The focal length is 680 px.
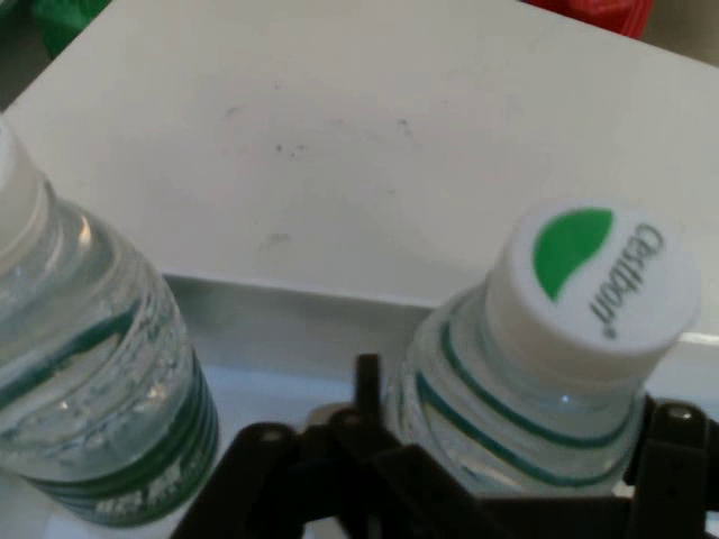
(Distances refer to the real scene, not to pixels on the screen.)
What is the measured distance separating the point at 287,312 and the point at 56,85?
23.7cm

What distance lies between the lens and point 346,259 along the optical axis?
0.341 meters

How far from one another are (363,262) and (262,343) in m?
0.086

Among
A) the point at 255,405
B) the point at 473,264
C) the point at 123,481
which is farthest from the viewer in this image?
the point at 473,264

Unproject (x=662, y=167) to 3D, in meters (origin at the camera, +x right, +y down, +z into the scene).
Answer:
(0.170, -0.057, 0.387)

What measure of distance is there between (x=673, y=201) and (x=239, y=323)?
251 millimetres

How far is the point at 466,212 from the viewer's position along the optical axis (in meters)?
0.362

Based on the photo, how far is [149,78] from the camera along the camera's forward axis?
0.399m

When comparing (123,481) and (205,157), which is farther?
(205,157)

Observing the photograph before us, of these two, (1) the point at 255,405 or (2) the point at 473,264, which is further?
(2) the point at 473,264

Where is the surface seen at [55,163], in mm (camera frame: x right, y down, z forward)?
(-160, -56, 361)

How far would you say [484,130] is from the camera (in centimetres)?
39.4

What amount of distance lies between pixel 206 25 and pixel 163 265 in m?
0.177

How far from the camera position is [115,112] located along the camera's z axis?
383 millimetres

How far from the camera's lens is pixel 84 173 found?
0.359m

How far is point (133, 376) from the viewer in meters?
0.166

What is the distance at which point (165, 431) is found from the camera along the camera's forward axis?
7.63 inches

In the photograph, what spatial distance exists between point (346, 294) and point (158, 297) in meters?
0.080

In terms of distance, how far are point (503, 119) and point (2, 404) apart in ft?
1.059

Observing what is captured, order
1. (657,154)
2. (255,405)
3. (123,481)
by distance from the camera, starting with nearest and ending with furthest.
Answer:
(123,481) → (255,405) → (657,154)

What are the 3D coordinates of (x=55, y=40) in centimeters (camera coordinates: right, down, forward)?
(-25.6, -19.1, 57.6)

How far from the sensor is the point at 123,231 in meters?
0.342

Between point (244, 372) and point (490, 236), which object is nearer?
point (244, 372)
